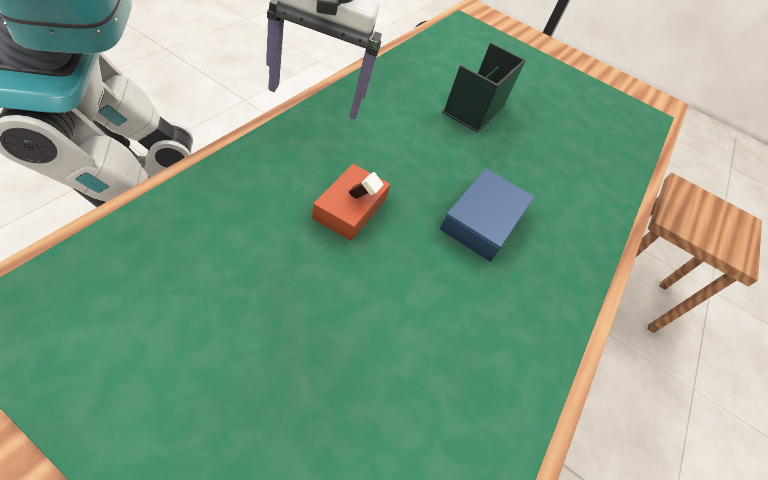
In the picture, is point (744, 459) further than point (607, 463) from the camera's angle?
Yes

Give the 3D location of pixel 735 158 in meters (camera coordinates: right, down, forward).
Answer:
(2.317, -0.537, 2.810)

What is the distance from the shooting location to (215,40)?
2.490 meters

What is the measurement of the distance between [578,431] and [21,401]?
1.542 meters

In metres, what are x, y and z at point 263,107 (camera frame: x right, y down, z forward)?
(-0.624, -0.686, 2.207)

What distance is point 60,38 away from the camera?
0.815 meters

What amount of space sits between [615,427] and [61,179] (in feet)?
6.083

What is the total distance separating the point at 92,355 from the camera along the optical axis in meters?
0.594

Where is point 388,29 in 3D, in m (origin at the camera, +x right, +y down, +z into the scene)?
(0.031, -1.467, 2.971)

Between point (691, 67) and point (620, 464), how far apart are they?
112.22 inches

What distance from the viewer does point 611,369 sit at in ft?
5.431

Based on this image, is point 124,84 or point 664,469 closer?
point 124,84

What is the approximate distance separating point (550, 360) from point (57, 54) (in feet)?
3.789

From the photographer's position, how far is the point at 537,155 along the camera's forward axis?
3.536ft

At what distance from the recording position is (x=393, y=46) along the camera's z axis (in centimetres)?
128.1

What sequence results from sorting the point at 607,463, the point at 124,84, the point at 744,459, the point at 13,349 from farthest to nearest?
the point at 744,459
the point at 607,463
the point at 124,84
the point at 13,349

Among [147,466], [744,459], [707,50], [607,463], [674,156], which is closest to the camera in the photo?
[147,466]

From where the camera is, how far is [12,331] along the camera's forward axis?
593 mm

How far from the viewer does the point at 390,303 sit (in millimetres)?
736

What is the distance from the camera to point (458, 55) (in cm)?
131.4

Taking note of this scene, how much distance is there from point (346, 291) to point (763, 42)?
3.437m

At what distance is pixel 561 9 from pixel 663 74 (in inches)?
55.28

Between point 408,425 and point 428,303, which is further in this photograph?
point 428,303
